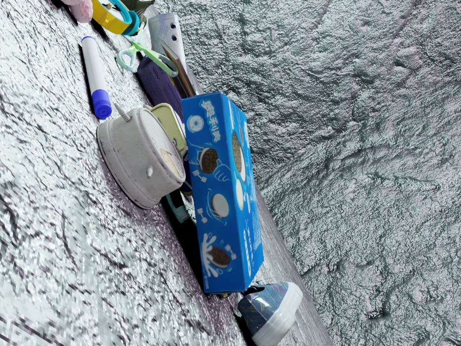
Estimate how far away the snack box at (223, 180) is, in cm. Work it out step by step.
Opposite edges: (211, 92), (235, 292)
Real size ≈ 27.6 cm
Apparent size = √((235 - 211)² + (292 - 92)²) = 201 px
Focal length ≈ 440 px
Depth = focal length · real size / apparent size = 440 · 27.6 / 201 = 60.4 cm
